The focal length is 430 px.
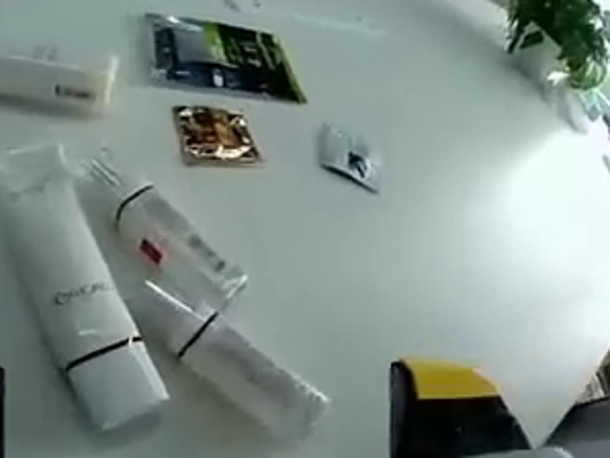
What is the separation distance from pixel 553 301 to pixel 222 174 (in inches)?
15.73

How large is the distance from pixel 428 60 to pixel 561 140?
397 millimetres

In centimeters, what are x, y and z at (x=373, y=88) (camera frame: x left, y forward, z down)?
(-8.8, 50.0, -16.5)

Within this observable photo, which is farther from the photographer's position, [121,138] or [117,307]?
[121,138]

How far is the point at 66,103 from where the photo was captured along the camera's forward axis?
0.881ft

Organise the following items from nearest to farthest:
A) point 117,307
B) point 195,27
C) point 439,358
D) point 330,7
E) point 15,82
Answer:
1. point 117,307
2. point 15,82
3. point 439,358
4. point 195,27
5. point 330,7

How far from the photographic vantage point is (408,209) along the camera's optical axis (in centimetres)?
39.4

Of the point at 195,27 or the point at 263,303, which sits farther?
the point at 195,27

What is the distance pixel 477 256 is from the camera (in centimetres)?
40.9

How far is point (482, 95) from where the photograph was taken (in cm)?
69.0

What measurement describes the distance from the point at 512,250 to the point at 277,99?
0.306 meters

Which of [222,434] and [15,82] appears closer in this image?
[222,434]

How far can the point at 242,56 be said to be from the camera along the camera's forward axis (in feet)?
1.347

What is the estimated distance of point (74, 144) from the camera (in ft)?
0.868

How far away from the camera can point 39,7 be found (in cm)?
32.5

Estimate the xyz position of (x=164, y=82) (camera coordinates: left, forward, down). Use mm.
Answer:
(118, 342, -126)

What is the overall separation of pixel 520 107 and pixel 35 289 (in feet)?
2.839

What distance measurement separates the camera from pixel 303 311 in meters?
0.282

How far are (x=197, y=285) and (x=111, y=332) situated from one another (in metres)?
0.059

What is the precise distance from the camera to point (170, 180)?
0.947 feet

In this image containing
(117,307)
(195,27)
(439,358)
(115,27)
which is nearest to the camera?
(117,307)

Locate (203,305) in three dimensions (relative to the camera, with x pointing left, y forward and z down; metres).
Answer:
(0.053, 0.226, 0.042)

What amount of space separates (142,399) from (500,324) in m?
0.321
